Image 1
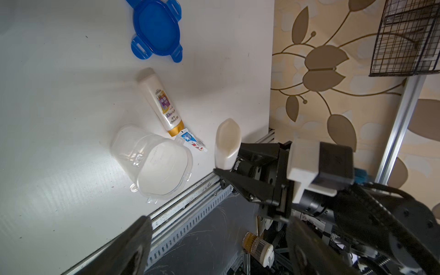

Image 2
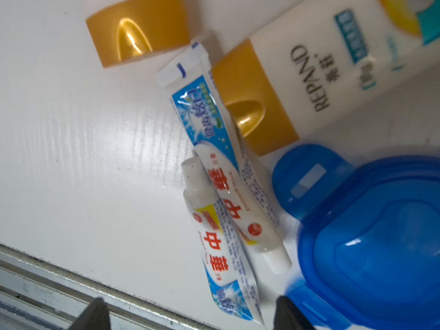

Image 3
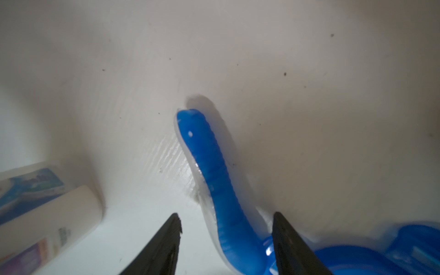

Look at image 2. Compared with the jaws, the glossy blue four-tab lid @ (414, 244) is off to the right.
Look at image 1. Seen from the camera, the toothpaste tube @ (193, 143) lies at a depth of 0.397 m.
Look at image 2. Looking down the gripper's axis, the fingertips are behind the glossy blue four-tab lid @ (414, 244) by 0.027 m.
